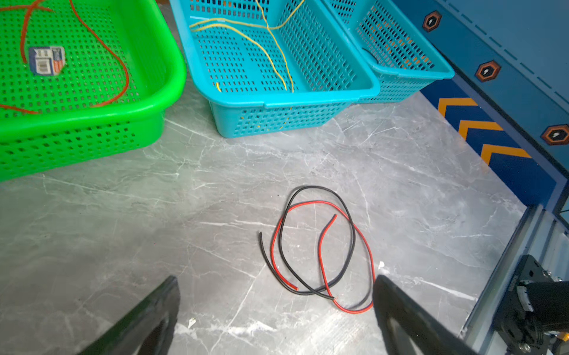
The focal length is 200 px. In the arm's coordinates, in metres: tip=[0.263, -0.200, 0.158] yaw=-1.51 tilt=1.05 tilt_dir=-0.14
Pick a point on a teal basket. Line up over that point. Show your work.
Teal basket: at (236, 79)
Going straight down, the gripper lands at: (236, 296)
Error right in the picture ≈ -0.035 m
Error up in the picture ≈ 0.314 m
Picture right, in the arm's axes = (cos(yaw), sin(yaw)) = (cos(-1.51), sin(-1.51)) = (0.061, -0.998)
Picture up, in the arm's axes = (-sin(yaw), cos(yaw)) = (0.998, 0.061)
Move = error right · picture right + error up · picture up = -0.035 · (0.061, -0.998) + 0.314 · (0.998, 0.061) = (0.311, 0.054) m
New position = tip + move = (0.263, -0.200) + (0.311, 0.054) = (0.574, -0.146) m
Length of the move = √(0.311² + 0.054²) = 0.316 m
Lined up before the move (within 0.02 m)? 0.316 ≥ 0.02, so no
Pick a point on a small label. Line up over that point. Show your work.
Small label: at (46, 57)
Going straight down, the gripper lands at: (236, 296)
Error right in the picture ≈ -0.277 m
Error up in the picture ≈ 0.255 m
Picture right, in the arm's axes = (cos(yaw), sin(yaw)) = (cos(-1.51), sin(-1.51)) = (0.061, -0.998)
Picture up, in the arm's axes = (-sin(yaw), cos(yaw)) = (0.998, 0.061)
Move = error right · picture right + error up · picture up = -0.277 · (0.061, -0.998) + 0.255 · (0.998, 0.061) = (0.238, 0.292) m
New position = tip + move = (0.263, -0.200) + (0.238, 0.292) = (0.501, 0.092) m
Length of the move = √(0.238² + 0.292²) = 0.377 m
Lined up before the move (within 0.02 m)? 0.377 ≥ 0.02, so no
